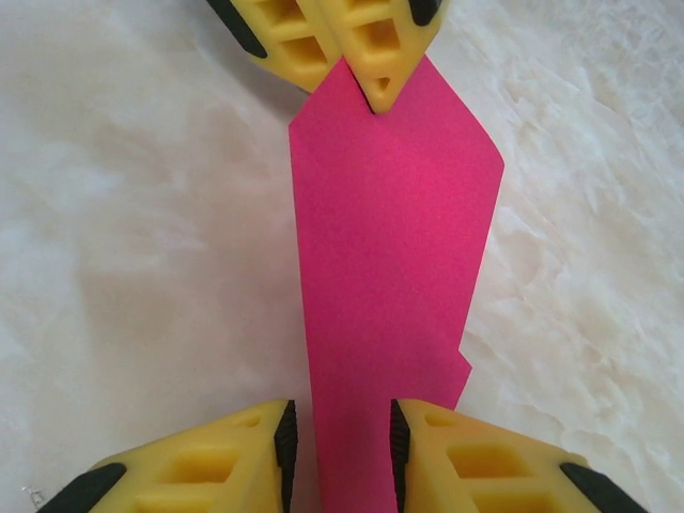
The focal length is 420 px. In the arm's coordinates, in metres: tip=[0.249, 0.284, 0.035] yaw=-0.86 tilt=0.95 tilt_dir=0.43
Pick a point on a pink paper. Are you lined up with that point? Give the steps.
Pink paper: at (398, 187)
Spot straight below the gripper: (313, 427)
Gap right in the picture ≈ 0.020 m
Gap up in the picture ≈ 0.069 m
Picture right, in the arm's axes = (cos(yaw), sin(yaw)) = (cos(-0.86), sin(-0.86)) = (0.652, -0.758)
Picture up, in the arm's axes = (-sin(yaw), cos(yaw)) = (0.758, 0.652)
Move = gap right · picture right + gap up · picture up = 0.020 · (0.652, -0.758) + 0.069 · (0.758, 0.652) = (0.065, 0.030) m
New position = tip + move = (0.249, 0.284) + (0.065, 0.030) = (0.314, 0.314) m
Distance to move = √(0.065² + 0.030²) = 0.072 m
Lined up (within 0.02 m)? 0.072 ≥ 0.02, so no
